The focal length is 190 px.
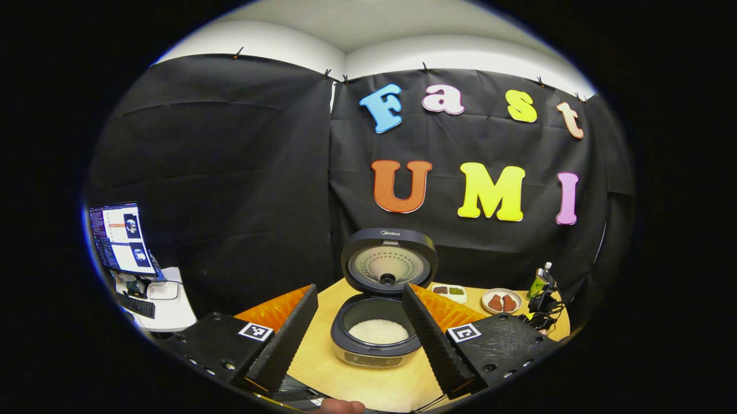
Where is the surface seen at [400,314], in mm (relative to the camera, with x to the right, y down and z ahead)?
(90, 324, 417)

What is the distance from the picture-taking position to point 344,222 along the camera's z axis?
3.347 feet

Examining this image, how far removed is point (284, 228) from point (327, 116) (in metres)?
0.749

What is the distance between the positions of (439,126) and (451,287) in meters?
0.854

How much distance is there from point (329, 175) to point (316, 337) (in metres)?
0.888

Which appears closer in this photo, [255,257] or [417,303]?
[417,303]

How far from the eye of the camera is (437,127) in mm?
779

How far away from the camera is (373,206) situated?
94.9 cm

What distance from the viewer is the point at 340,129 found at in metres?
0.960

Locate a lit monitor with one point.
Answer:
[120,239]

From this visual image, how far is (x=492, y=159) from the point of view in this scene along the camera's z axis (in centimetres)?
68.5

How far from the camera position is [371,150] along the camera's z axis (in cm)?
92.8

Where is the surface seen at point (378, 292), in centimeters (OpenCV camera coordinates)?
(2.8, 25.0, 43.9)

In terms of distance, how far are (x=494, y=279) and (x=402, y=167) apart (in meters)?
0.812

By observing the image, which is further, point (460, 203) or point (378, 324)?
point (460, 203)

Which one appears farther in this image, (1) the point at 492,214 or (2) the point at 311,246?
(2) the point at 311,246

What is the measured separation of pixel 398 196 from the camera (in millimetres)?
903

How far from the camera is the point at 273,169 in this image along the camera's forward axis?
0.764 metres

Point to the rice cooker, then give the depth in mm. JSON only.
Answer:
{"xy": [376, 313], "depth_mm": 440}
